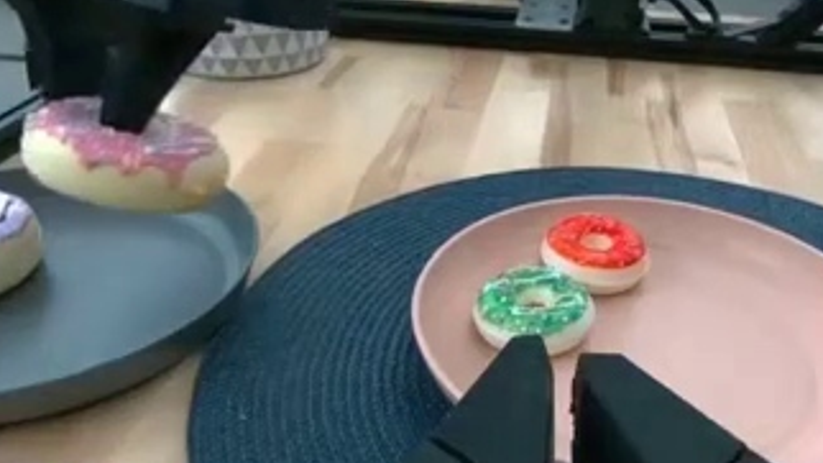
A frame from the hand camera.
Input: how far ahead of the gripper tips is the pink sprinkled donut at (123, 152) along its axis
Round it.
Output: 10 in from the fingertips.
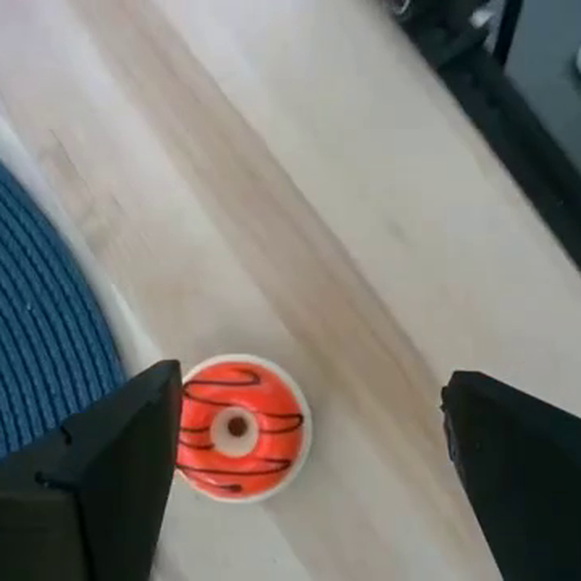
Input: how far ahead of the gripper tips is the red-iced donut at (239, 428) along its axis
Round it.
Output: 2 in from the fingertips.
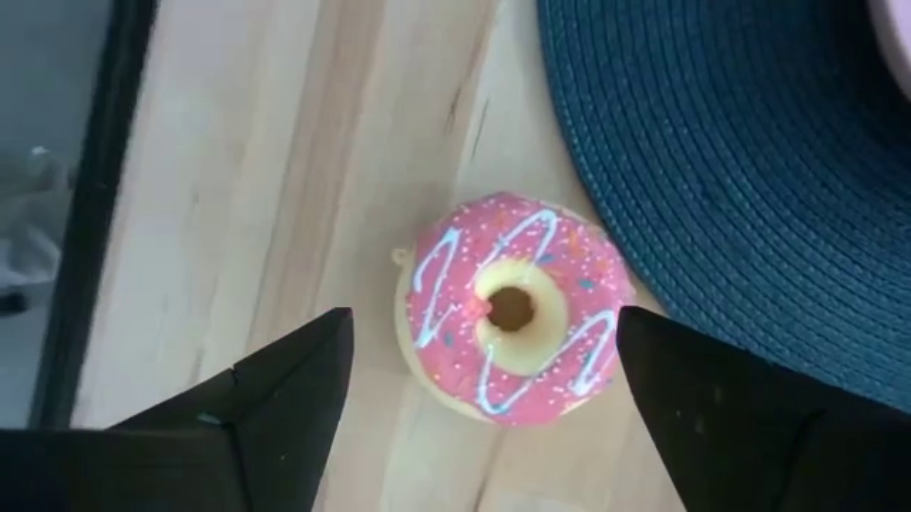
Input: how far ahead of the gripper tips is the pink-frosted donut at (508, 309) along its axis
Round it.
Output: 2 in from the fingertips.
